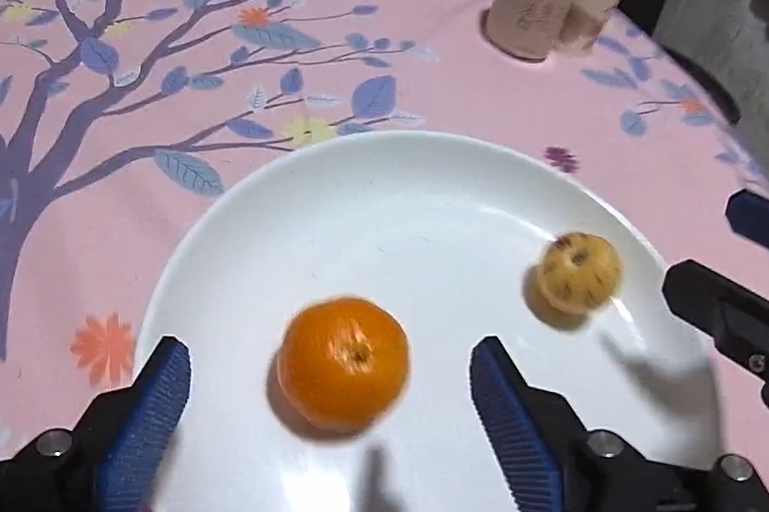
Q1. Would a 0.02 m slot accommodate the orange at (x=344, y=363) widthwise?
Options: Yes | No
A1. No

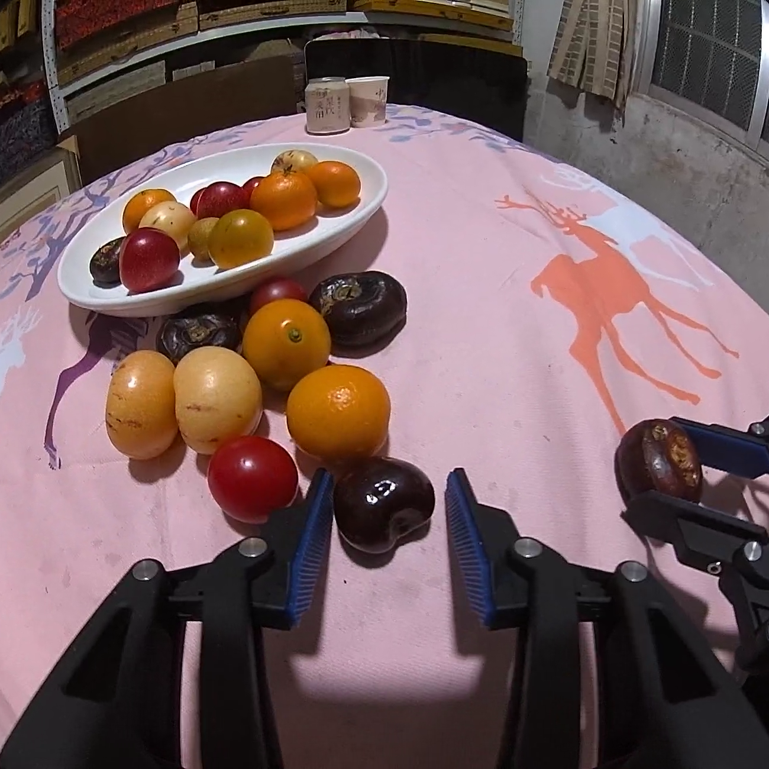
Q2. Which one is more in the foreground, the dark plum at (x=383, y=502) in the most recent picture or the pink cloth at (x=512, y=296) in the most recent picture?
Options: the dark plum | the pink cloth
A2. the dark plum

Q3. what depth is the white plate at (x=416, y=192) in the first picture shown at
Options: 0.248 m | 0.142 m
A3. 0.248 m

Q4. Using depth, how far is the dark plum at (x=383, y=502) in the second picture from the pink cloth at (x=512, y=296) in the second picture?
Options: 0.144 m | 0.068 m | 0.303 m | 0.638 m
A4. 0.144 m

